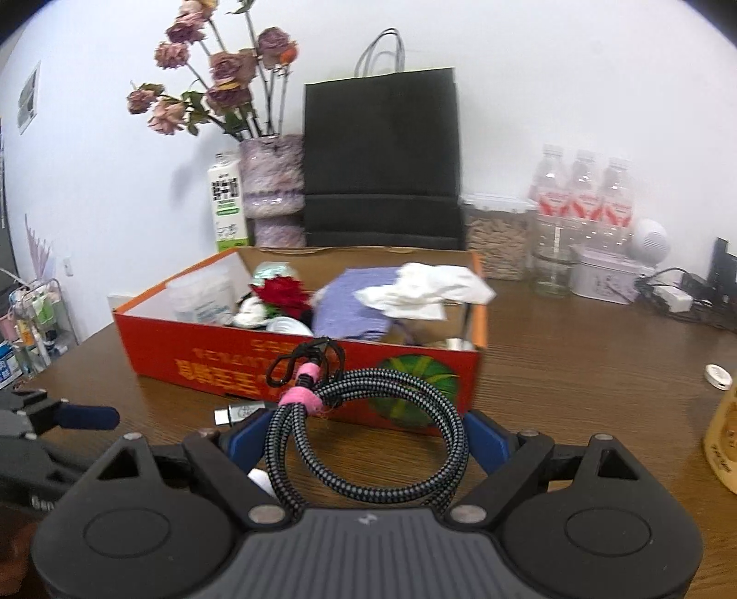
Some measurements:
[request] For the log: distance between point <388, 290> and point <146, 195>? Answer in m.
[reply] 0.93 m.
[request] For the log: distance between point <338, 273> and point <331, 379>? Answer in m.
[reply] 0.29 m.
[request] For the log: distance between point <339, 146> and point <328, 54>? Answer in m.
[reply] 0.25 m.
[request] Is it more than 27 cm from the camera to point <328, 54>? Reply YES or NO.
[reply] YES.
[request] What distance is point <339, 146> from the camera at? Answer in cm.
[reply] 49 cm.
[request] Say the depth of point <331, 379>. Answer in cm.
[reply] 16 cm.
